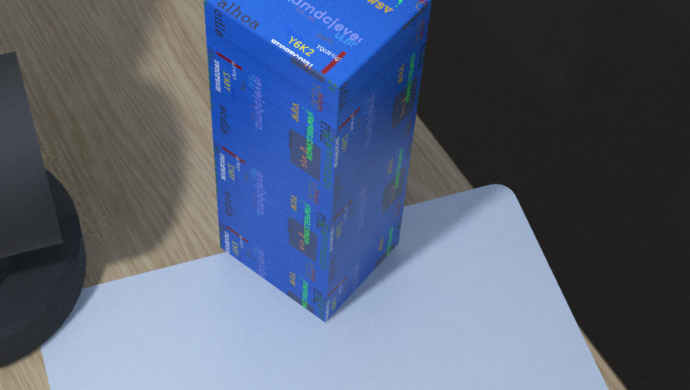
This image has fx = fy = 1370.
Find the distance between the box at (313,136) and the camera. (Unit: centimeters) Reply in plain English.
=> About 62.7 cm from the camera.
I'd like the distance from the camera to the point at (570,246). (Unit: centimeters) Reply in plain English.
=> About 133.2 cm.
which is nearer, the point at (337,209) or the point at (463,84)
Reply in plain English.
=> The point at (337,209) is closest.
Can you tell how far the point at (22,186) is from the camera? (Unit: centimeters) Reply in plain English.
=> The depth is 64.9 cm.
Find the distance between the point at (75,66) and the camera. (Unit: centimeters) Reply in plain English.
=> I'd say 85.4 cm.
Give me the range from the camera to the point at (224,292). (Unit: centimeters) Reply in plain English.
=> 76.6 cm.
